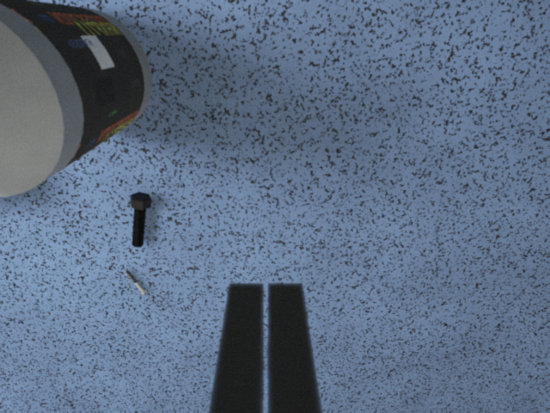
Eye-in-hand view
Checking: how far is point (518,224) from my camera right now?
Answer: 260 millimeters
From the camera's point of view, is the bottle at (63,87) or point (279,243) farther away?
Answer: point (279,243)
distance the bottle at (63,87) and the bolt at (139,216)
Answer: 132 millimeters
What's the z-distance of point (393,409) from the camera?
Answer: 358 millimeters
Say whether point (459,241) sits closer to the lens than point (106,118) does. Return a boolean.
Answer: false
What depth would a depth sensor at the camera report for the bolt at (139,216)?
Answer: 242 millimeters
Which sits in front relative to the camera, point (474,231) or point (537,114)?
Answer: point (537,114)
